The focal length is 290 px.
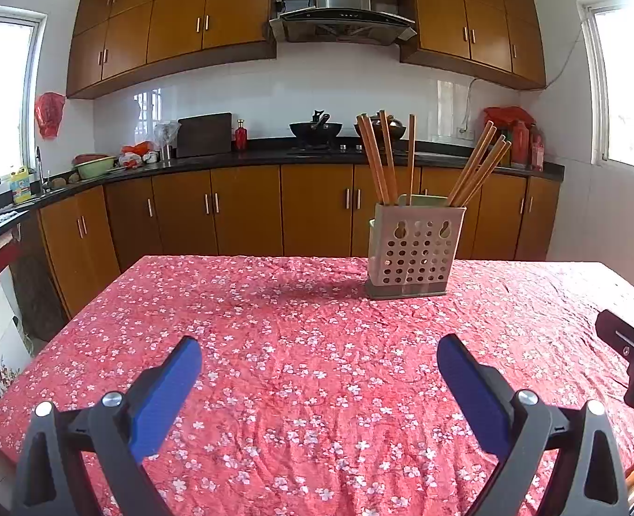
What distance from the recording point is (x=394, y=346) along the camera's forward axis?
318 millimetres

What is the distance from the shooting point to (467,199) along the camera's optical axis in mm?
357

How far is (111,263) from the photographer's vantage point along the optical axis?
1532 mm

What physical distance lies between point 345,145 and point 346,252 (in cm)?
62.8

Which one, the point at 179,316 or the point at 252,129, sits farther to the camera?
the point at 252,129

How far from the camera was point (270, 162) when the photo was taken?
1415 millimetres

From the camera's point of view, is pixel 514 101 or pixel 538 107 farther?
pixel 514 101

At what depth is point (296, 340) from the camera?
1.091 ft

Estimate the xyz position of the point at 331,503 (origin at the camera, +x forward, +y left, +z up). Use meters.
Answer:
(0.151, -0.010, -0.178)

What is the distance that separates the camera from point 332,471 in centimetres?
17.7

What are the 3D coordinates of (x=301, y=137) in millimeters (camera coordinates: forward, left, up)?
(1592, 95, 712)

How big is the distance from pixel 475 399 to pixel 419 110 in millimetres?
2187

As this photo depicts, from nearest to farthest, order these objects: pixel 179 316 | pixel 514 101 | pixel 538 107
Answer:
pixel 179 316, pixel 538 107, pixel 514 101

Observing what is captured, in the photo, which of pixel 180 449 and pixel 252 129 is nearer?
pixel 180 449

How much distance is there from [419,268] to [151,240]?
164.9 cm

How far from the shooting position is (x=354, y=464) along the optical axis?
0.183 m

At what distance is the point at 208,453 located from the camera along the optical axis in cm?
18.5

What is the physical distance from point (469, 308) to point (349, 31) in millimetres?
1823

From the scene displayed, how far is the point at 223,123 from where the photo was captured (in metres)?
1.782

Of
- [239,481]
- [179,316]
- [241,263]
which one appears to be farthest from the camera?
[241,263]

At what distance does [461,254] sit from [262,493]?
1789 millimetres

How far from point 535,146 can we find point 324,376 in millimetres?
2131

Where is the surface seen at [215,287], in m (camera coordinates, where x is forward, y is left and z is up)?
(0.445, 0.164, -0.048)
